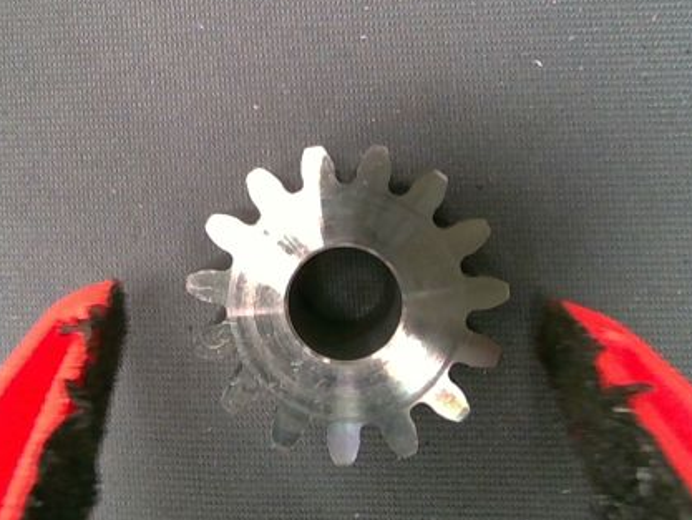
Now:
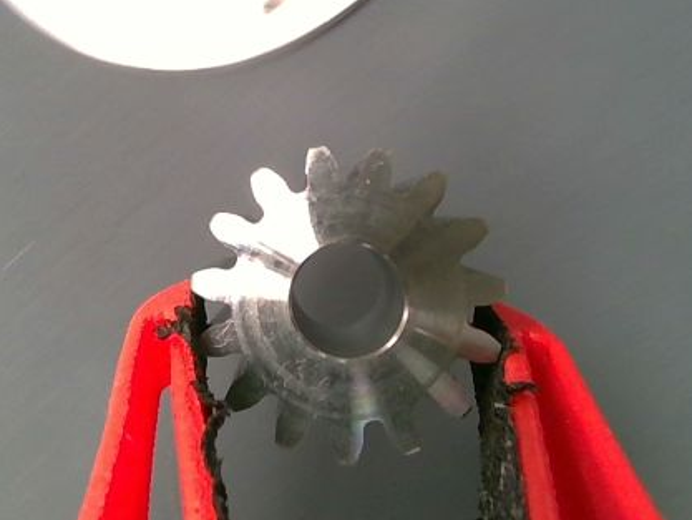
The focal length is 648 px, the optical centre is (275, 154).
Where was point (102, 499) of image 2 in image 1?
on the gripper
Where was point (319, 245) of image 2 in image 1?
moved
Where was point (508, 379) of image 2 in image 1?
on the gripper
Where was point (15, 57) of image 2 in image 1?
out of view
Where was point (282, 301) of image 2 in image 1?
moved
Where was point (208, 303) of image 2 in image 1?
on the gripper
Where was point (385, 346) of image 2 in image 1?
moved
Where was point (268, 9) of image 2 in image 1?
out of view
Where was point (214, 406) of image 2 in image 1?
on the gripper
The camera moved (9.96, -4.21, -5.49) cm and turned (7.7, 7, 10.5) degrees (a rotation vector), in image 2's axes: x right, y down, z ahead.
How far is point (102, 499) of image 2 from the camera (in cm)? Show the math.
Same point in image 1: it moves with the camera, so can't triangulate
Depth by eye ≈ 6.5 cm
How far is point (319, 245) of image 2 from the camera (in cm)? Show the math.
Same point in image 1: it moved, so can't triangulate
Depth by eye ≈ 8.0 cm
